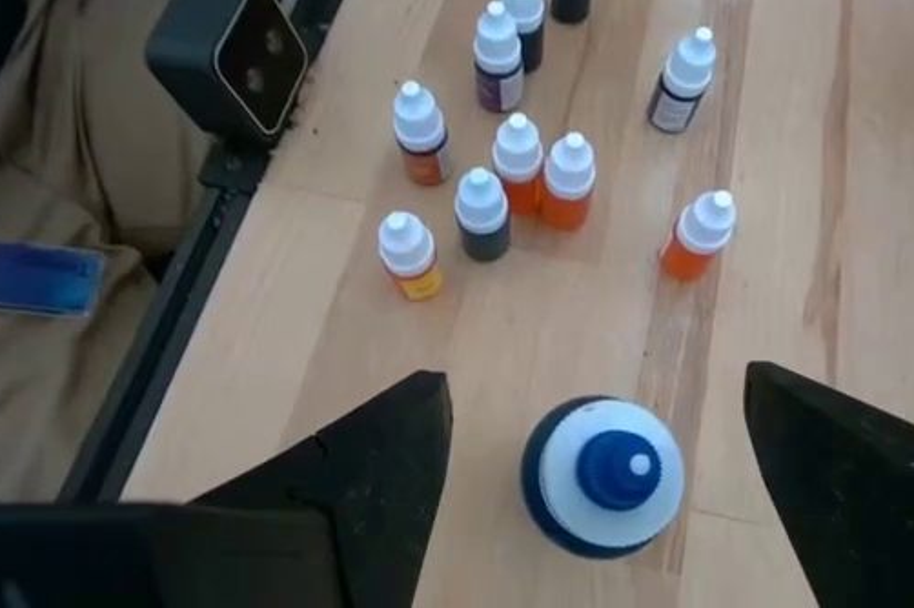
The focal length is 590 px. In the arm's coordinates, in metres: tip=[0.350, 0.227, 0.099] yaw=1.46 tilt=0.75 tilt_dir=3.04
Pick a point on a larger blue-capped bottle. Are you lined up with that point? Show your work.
Larger blue-capped bottle: at (605, 476)
Going straight down, the gripper lands at: (597, 391)
Gap right in the image ≈ 0.001 m
Gap up in the image ≈ -0.016 m
Image right, in the arm's axes = (cos(yaw), sin(yaw)) = (cos(1.46), sin(1.46)) = (0.111, 0.994)
Image up, in the arm's axes = (-sin(yaw), cos(yaw)) = (-0.994, 0.111)
Move = gap right × image right + gap up × image up = 0.001 × (0.111, 0.994) + (-0.016) × (-0.994, 0.111) = (0.016, -0.001) m
New position = tip + move = (0.350, 0.227) + (0.016, -0.001) = (0.366, 0.226) m
Distance to move = √(0.016² + (-0.001)²) = 0.016 m
Lined up (within 0.02 m)? 0.016 < 0.02, so yes
